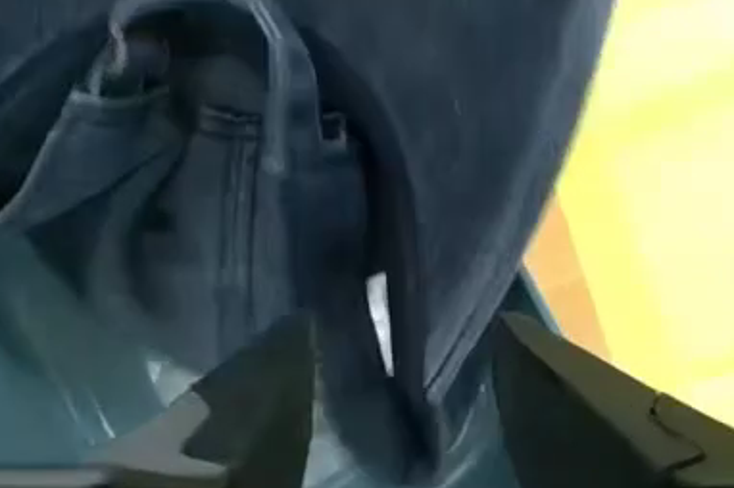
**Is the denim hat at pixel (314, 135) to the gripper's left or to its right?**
It's left for the denim hat at pixel (314, 135).

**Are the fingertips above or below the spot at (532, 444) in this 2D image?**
The fingertips appear above the spot at (532, 444) in the 2D image.

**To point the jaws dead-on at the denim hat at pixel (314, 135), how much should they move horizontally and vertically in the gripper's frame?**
Move 0.022 m to the left and 0.024 m up.

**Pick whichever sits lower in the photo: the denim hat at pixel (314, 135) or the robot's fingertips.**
The robot's fingertips are lower in the photo.

